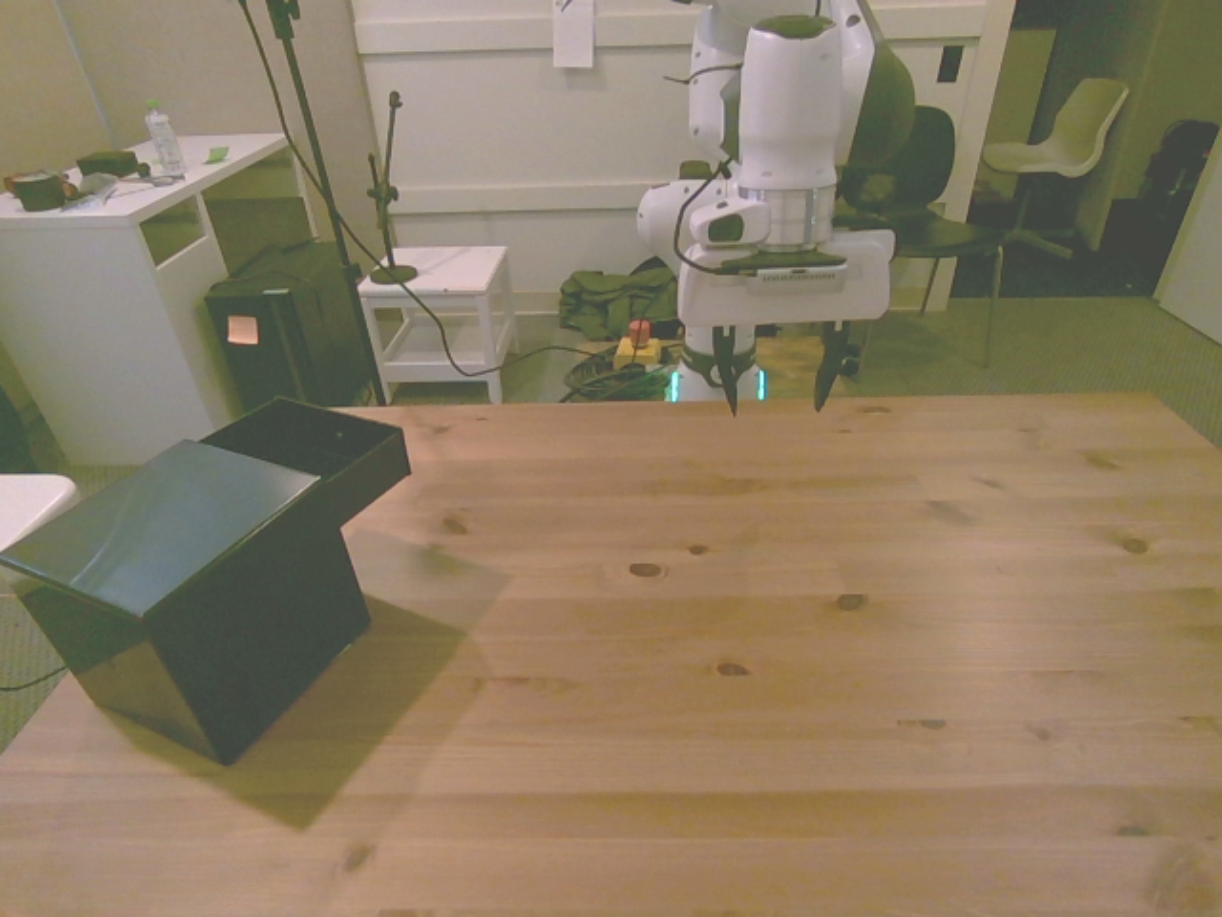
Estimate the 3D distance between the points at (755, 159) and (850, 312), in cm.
16.9
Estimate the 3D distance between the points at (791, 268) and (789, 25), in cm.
19.4
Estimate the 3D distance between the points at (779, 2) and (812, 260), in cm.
31.8
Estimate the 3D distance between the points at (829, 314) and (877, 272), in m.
0.055
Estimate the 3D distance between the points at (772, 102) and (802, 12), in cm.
25.9
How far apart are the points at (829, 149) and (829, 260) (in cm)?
9.7
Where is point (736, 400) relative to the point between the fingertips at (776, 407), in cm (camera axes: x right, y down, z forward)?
-4.4, -0.7, -1.5
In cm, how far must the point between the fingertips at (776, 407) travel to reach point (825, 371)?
6.2
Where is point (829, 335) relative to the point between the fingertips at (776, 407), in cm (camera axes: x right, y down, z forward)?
4.1, -6.7, -4.7
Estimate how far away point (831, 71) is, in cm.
59.6
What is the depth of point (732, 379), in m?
0.743
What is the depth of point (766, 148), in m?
0.625
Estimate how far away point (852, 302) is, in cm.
69.9
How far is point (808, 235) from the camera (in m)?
0.649
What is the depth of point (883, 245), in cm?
67.6
